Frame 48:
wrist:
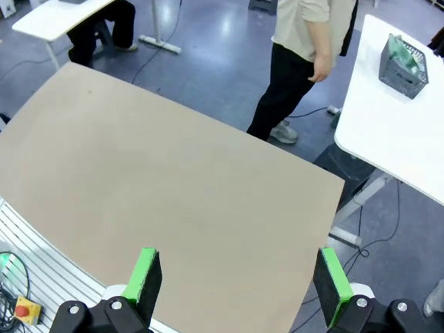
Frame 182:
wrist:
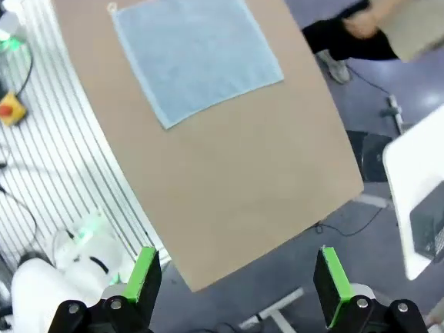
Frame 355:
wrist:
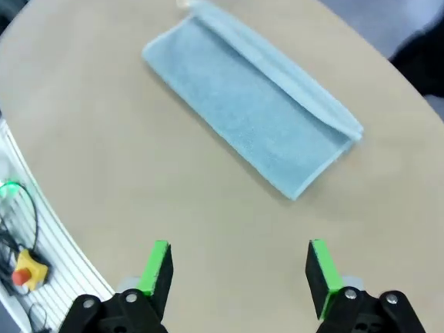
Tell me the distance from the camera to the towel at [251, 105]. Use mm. approximately 404 millimeters
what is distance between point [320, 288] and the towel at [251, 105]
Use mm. approximately 330 millimeters
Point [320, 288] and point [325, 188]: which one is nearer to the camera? point [320, 288]
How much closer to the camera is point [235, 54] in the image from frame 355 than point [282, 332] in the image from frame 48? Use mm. 179 millimeters
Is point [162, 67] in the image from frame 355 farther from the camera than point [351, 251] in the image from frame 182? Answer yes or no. no
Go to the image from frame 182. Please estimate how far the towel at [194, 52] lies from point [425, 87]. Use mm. approximately 2355 millimeters
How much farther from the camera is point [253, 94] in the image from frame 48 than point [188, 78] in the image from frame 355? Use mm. 1765 millimeters
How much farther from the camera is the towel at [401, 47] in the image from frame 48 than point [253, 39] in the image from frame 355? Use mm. 588 millimeters
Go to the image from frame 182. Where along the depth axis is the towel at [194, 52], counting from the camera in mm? approximately 657 millimeters
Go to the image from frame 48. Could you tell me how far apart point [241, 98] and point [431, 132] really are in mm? approximately 1462 millimeters
